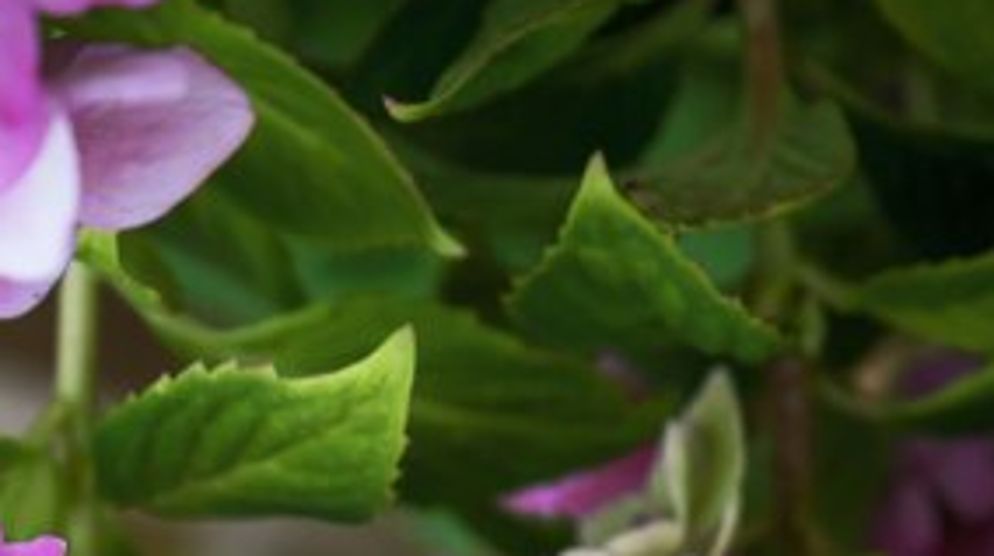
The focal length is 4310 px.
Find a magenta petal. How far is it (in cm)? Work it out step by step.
Position in the image: (148, 131)
Opposite edges: (82, 190), (215, 71)
Size in pixels = sqrt((215 - 82)^2 + (190 - 71)^2) = 178 px
Real size: about 2.4 cm
Depth = focal length * real size / size in pixels = 4310 * 2.4 / 178 = 58.1 cm
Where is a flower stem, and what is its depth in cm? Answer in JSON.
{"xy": [78, 445], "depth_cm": 72.0}
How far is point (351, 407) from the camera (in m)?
0.665
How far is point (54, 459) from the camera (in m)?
0.720
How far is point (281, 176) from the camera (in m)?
0.691
